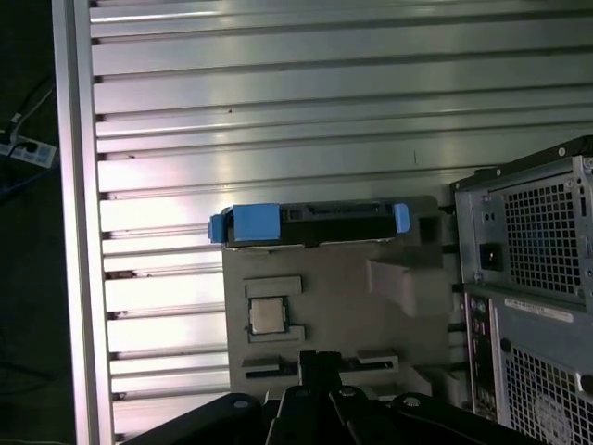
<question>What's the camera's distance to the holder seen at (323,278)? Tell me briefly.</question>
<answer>Depth: 14.2 in.</answer>
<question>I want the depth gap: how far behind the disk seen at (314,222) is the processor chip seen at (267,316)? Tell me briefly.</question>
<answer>The processor chip seen at (267,316) is 5.3 in farther back.</answer>
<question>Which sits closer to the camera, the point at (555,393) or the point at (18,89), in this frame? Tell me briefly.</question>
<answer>The point at (555,393) is nearer.</answer>
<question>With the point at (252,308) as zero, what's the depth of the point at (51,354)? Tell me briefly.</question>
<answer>It's 31.7 in deeper.</answer>
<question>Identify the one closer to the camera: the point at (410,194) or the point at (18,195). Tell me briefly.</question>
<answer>The point at (410,194), by the look of it.</answer>
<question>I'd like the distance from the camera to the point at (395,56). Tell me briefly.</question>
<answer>15.0 in or so.</answer>
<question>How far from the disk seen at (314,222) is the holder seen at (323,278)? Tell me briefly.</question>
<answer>6.1 in or so.</answer>
